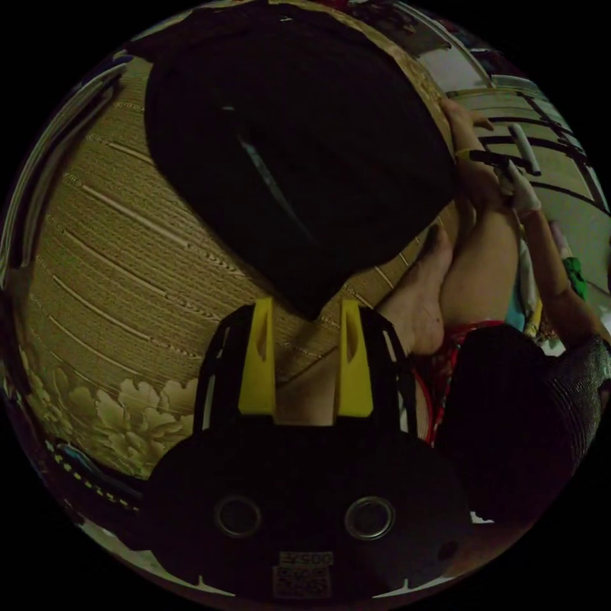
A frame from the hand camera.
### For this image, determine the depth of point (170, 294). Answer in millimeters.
163 millimeters

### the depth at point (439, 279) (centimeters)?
29.7 centimeters

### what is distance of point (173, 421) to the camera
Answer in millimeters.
206 millimeters

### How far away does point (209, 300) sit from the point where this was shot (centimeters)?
18.6 centimeters

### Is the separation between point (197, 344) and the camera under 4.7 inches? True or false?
false

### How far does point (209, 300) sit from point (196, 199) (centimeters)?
11.1 centimeters

